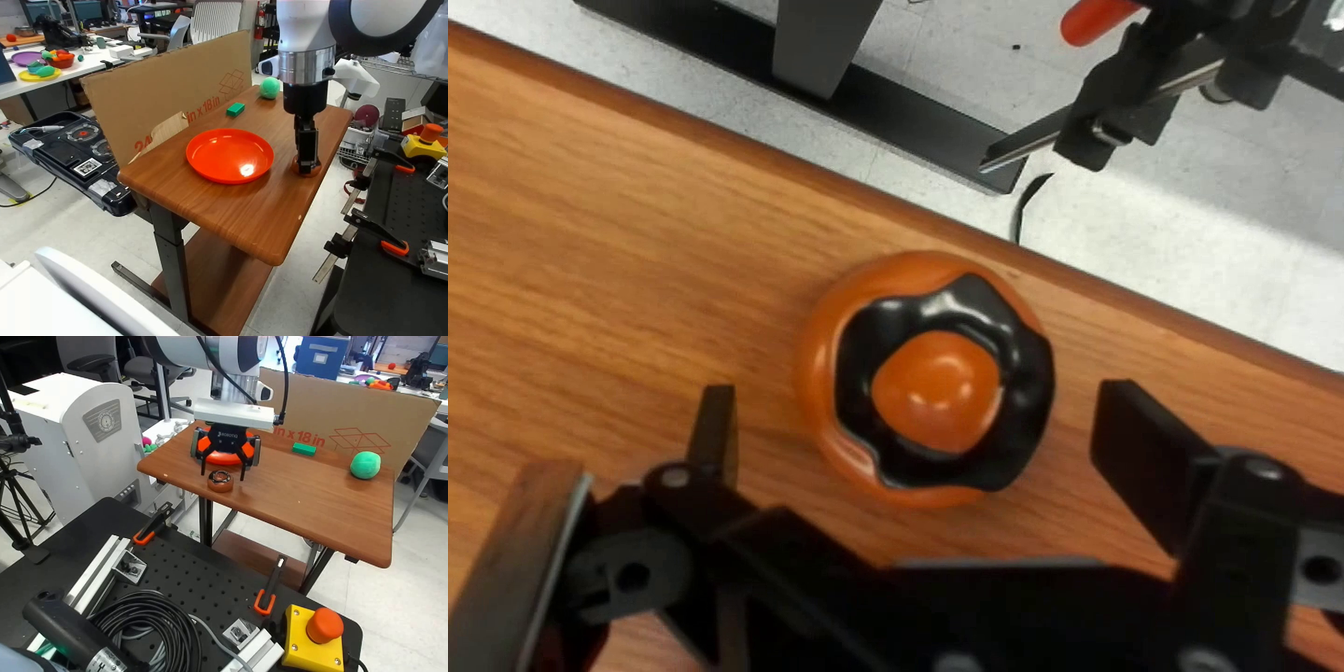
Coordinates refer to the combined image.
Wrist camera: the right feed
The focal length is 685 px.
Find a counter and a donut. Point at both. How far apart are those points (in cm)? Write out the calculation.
Counter: pixel (480, 233), depth ≈ 18.4 cm
Donut: pixel (927, 380), depth ≈ 17.0 cm
Offset across the image ≈ 12.4 cm
Depth offset = 18.4 − 17.0 = 1.4 cm
Total distance = √(offset across the image² + depth offset²) = √(12.4² + 1.4²) = 12.5 cm
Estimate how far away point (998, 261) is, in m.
0.20
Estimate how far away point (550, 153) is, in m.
0.18
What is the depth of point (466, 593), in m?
0.09
